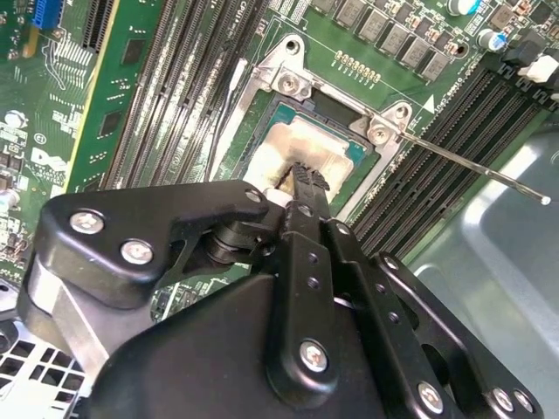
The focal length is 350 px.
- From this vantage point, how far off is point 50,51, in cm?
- roughly 13.7 cm
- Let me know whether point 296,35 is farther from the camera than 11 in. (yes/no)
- no
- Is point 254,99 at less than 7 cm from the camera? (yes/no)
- no
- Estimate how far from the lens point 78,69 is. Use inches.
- roughly 5.5 in
